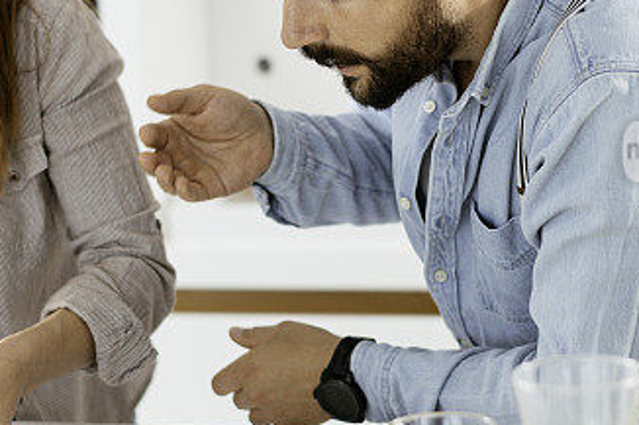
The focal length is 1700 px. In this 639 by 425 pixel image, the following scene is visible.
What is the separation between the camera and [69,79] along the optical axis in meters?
2.00

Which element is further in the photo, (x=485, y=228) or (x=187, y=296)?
(x=187, y=296)

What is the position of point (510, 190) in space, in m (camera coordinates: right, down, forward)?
(0.19, -0.02, 1.71)

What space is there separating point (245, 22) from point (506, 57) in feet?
6.08

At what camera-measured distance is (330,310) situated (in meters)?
3.14

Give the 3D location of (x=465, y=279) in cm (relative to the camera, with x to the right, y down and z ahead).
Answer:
(15, 7, 180)

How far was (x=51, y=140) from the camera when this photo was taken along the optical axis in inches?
79.0

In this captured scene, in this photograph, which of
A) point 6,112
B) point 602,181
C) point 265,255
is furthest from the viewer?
point 265,255

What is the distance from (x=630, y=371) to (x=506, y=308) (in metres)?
0.55

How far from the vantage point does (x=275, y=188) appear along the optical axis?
205cm

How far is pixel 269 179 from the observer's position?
6.69 feet

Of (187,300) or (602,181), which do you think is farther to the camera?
(187,300)

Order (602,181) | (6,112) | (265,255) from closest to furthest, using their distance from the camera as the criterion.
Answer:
(602,181) → (6,112) → (265,255)

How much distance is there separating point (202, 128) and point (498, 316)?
449mm

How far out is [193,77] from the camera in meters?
3.42

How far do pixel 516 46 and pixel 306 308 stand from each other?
151cm

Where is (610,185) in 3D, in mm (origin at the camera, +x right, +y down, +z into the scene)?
(258, -25, 1517)

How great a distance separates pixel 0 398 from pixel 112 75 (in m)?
0.50

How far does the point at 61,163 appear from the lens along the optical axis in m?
2.01

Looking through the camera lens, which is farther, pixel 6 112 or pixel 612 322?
pixel 6 112

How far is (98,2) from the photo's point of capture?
310cm

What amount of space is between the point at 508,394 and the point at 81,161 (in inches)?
25.5

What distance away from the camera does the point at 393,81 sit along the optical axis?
5.63 ft
